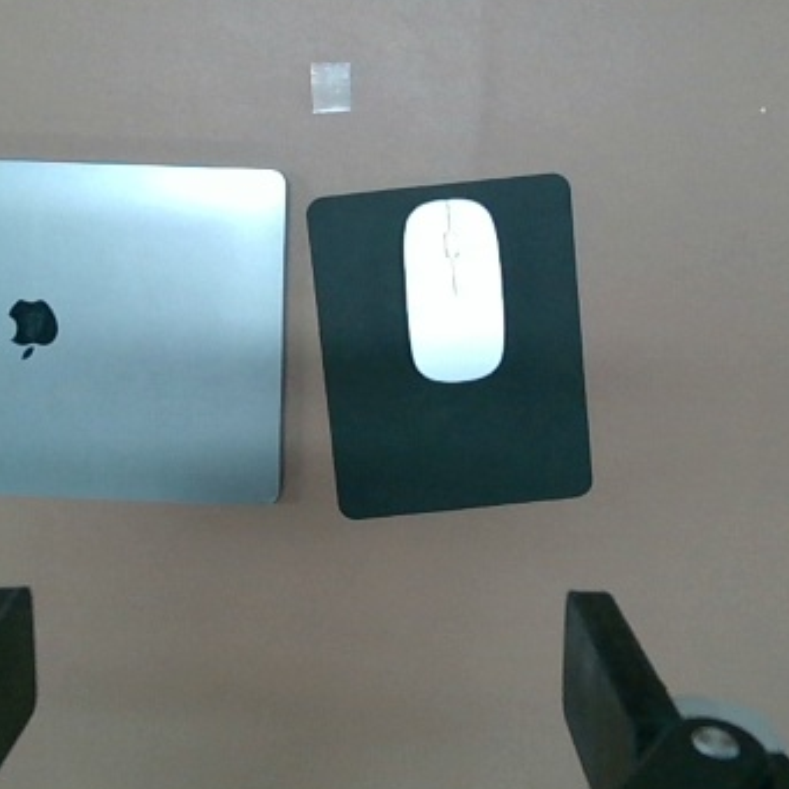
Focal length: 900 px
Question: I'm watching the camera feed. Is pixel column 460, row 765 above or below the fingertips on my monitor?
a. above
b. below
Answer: b.

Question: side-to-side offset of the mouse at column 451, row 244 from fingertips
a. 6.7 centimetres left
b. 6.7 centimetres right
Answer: b.

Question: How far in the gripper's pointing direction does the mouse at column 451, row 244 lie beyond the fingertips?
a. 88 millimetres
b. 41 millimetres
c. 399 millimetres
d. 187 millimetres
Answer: c.

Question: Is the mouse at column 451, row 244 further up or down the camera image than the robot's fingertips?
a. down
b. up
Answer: b.

